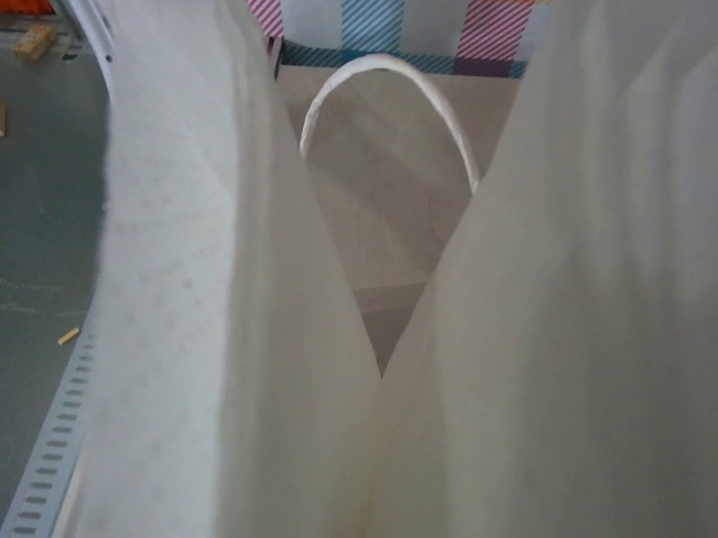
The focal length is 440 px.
Question: Depth-wise, which is further back, the spot at pixel (502, 55) or the spot at pixel (401, 204)?
Answer: the spot at pixel (502, 55)

Question: Work out how far the spot at pixel (484, 27) is from the camera's viewpoint.
Answer: around 62.6 centimetres

Question: Is the spot at pixel (481, 46) more than 90 centimetres from where the picture was taken? Yes or no?
Answer: no

Question: Please tell me whether the spot at pixel (493, 135) or the spot at pixel (288, 50) is farther from the camera.
Answer: the spot at pixel (288, 50)

Question: What's the 3D distance the spot at pixel (484, 27) to the spot at pixel (502, 55)?
Answer: around 5.8 centimetres

